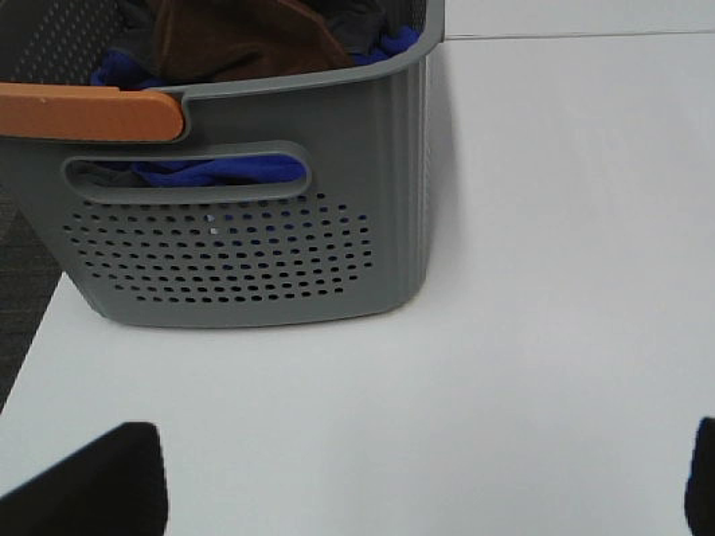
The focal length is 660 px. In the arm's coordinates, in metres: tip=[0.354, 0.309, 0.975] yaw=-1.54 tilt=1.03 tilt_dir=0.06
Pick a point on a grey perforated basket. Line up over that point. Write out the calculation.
Grey perforated basket: pixel (257, 255)
Spot straight below the gripper: below the picture
Gap right in the picture ≈ -0.103 m
Gap up in the picture ≈ 0.206 m
Picture right, in the arm's axes = (cos(yaw), sin(yaw)) = (cos(-1.54), sin(-1.54)) = (0.031, -1.000)
Picture up, in the arm's axes = (-sin(yaw), cos(yaw)) = (1.000, 0.031)
Move = gap right * picture right + gap up * picture up = -0.103 * (0.031, -1.000) + 0.206 * (1.000, 0.031) = (0.203, 0.109) m
New position = tip + move = (0.354, 0.309) + (0.203, 0.109) = (0.557, 0.418) m
Distance to move = sqrt(0.203^2 + 0.109^2) = 0.230 m
Lined up to begin with (within 0.02 m)? 0.230 >= 0.02, so no
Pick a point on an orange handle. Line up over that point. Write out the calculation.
Orange handle: pixel (89, 113)
Spot straight below the gripper: below the picture
Gap right in the picture ≈ -0.148 m
Gap up in the picture ≈ 0.191 m
Picture right, in the arm's axes = (cos(yaw), sin(yaw)) = (cos(-1.54), sin(-1.54)) = (0.031, -1.000)
Picture up, in the arm's axes = (-sin(yaw), cos(yaw)) = (1.000, 0.031)
Move = gap right * picture right + gap up * picture up = -0.148 * (0.031, -1.000) + 0.191 * (1.000, 0.031) = (0.186, 0.154) m
New position = tip + move = (0.354, 0.309) + (0.186, 0.154) = (0.540, 0.463) m
Distance to move = sqrt(0.186^2 + 0.154^2) = 0.241 m
Lined up to begin with (within 0.02 m)? 0.241 >= 0.02, so no
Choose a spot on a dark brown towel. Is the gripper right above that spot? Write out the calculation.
Dark brown towel: pixel (242, 36)
Spot straight below the gripper: below the picture
Gap right in the picture ≈ -0.137 m
Gap up in the picture ≈ 0.393 m
Picture right, in the arm's axes = (cos(yaw), sin(yaw)) = (cos(-1.54), sin(-1.54)) = (0.031, -1.000)
Picture up, in the arm's axes = (-sin(yaw), cos(yaw)) = (1.000, 0.031)
Move = gap right * picture right + gap up * picture up = -0.137 * (0.031, -1.000) + 0.393 * (1.000, 0.031) = (0.389, 0.149) m
New position = tip + move = (0.354, 0.309) + (0.389, 0.149) = (0.743, 0.458) m
Distance to move = sqrt(0.389^2 + 0.149^2) = 0.417 m
Lined up (within 0.02 m)? 0.417 >= 0.02, so no
